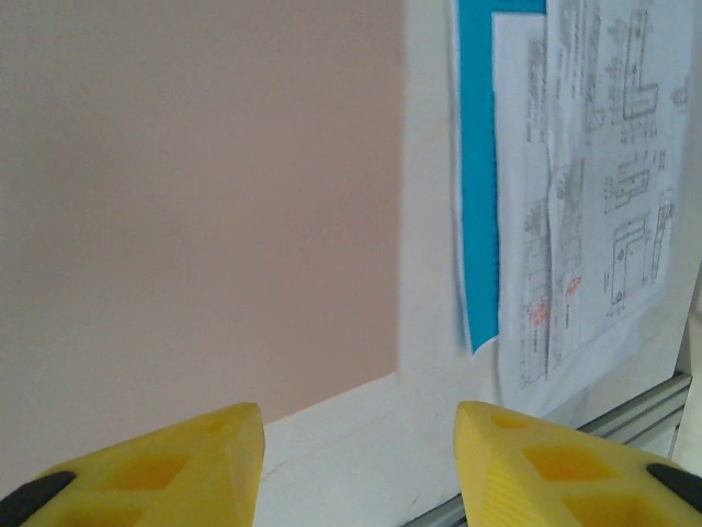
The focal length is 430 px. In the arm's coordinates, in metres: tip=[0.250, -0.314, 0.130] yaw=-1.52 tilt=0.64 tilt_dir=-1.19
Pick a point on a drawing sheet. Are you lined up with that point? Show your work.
Drawing sheet: at (534, 384)
Going straight down, the gripper lands at: (207, 293)
Gap right in the image ≈ 0.246 m
Gap up in the image ≈ -0.126 m
Image right, in the arm's axes = (cos(yaw), sin(yaw)) = (cos(-1.52), sin(-1.52)) = (0.051, -0.999)
Image up, in the arm's axes = (-sin(yaw), cos(yaw)) = (0.999, 0.051)
Move = gap right · image right + gap up · image up = 0.246 · (0.051, -0.999) + (-0.126) · (0.999, 0.051) = (-0.113, -0.252) m
Goal = tip + move = (0.250, -0.314) + (-0.113, -0.252) = (0.137, -0.566) m
Distance to move = √((-0.113)² + (-0.252)²) = 0.276 m
Lined up (within 0.02 m)? 0.276 ≥ 0.02, so no
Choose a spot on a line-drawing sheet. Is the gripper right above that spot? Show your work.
Line-drawing sheet: at (620, 54)
Going straight down, the gripper lands at: (207, 293)
Gap right in the image ≈ 0.296 m
Gap up in the image ≈ 0.120 m
Image right, in the arm's axes = (cos(yaw), sin(yaw)) = (cos(-1.52), sin(-1.52)) = (0.051, -0.999)
Image up, in the arm's axes = (-sin(yaw), cos(yaw)) = (0.999, 0.051)
Move = gap right · image right + gap up · image up = 0.296 · (0.051, -0.999) + 0.120 · (0.999, 0.051) = (0.135, -0.290) m
Goal = tip + move = (0.250, -0.314) + (0.135, -0.290) = (0.385, -0.604) m
Distance to move = √(0.135² + (-0.290)²) = 0.320 m
Lined up (within 0.02 m)? 0.320 ≥ 0.02, so no
